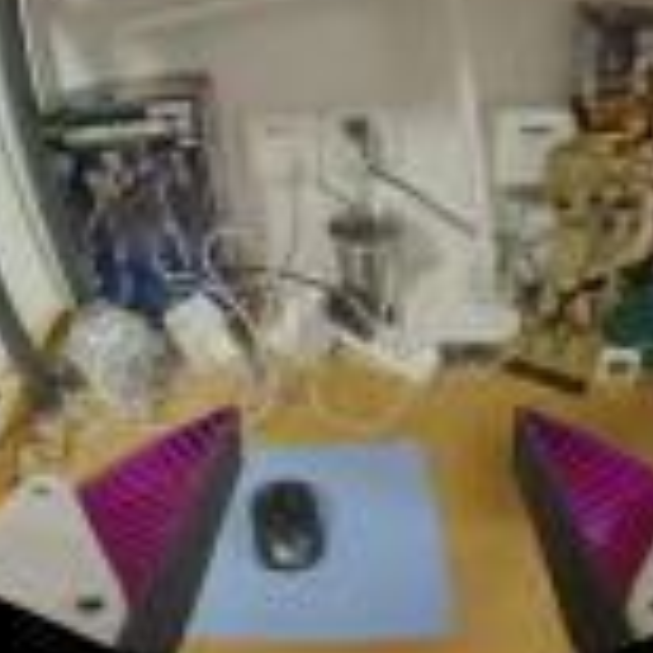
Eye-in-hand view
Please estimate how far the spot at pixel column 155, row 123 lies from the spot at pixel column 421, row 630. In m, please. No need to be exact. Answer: 0.53 m.
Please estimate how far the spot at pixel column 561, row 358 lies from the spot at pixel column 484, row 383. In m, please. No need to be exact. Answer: 0.10 m.
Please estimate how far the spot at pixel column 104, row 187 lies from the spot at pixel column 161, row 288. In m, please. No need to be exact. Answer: 0.15 m.
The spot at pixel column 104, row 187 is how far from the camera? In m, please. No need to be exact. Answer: 0.57 m.
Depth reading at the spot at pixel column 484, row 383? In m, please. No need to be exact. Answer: 0.60 m.
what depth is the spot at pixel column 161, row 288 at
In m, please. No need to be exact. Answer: 0.66 m.
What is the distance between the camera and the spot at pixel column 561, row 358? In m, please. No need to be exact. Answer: 0.61 m.
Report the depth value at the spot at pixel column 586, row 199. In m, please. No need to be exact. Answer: 0.53 m.
